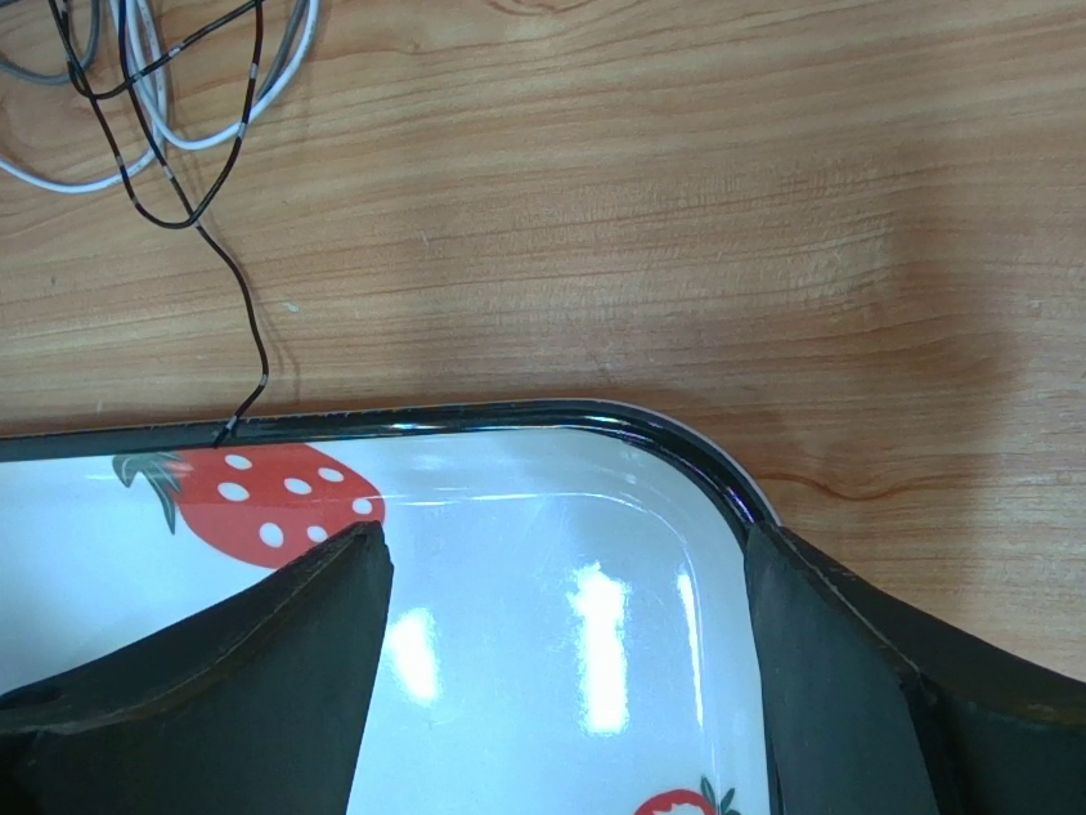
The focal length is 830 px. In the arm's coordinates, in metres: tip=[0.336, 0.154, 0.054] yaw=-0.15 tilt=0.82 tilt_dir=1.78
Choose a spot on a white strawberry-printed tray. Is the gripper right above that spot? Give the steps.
White strawberry-printed tray: at (557, 796)
Going straight down, the gripper lands at: (618, 512)
Gap right in the image ≈ -0.018 m
Gap up in the image ≈ -0.071 m
Image right, in the arm's axes = (cos(yaw), sin(yaw)) = (cos(-0.15), sin(-0.15)) = (0.989, -0.149)
Image up, in the arm's axes = (-sin(yaw), cos(yaw)) = (0.149, 0.989)
Move = gap right × image right + gap up × image up = -0.018 × (0.989, -0.149) + (-0.071) × (0.149, 0.989) = (-0.028, -0.068) m
Goal = tip + move = (0.336, 0.154) + (-0.028, -0.068) = (0.308, 0.086) m
Distance to move = √((-0.028)² + (-0.068)²) = 0.074 m
Lined up (within 0.02 m)? 0.074 ≥ 0.02, so no
